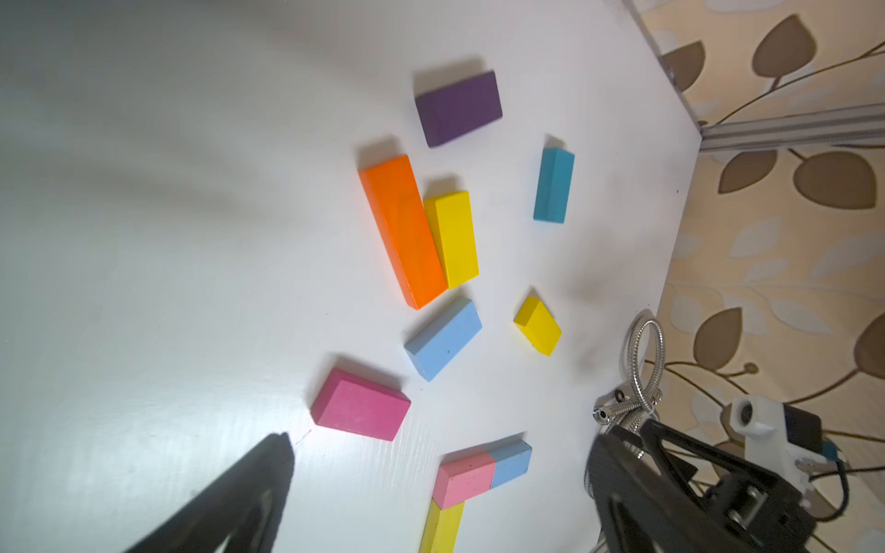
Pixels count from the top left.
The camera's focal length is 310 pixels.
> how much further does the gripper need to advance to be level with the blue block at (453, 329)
To be level with the blue block at (453, 329), the gripper must still advance 0.127 m.
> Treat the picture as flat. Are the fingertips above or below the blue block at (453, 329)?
In the picture, the fingertips are below the blue block at (453, 329).
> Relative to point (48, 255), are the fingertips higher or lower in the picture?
The fingertips are lower in the picture.
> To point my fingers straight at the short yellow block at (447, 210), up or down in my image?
To be aimed dead at the short yellow block at (447, 210), I should move in my camera view up.
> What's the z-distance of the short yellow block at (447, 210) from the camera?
The range from the camera to the short yellow block at (447, 210) is 0.207 m.
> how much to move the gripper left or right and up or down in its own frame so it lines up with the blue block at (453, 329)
In the tool frame, pointing the fingers straight at the blue block at (453, 329) calls for a shift of 0.008 m to the right and 0.050 m down.
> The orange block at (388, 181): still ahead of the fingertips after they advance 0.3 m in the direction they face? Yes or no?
no
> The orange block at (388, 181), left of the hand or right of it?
Relative to my fingers, the orange block at (388, 181) is on my left.
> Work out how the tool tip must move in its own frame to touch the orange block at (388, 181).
The hand-frame displacement from the fingertips to the orange block at (388, 181) is 0.031 m to the left, 0.053 m up and 0.121 m forward.
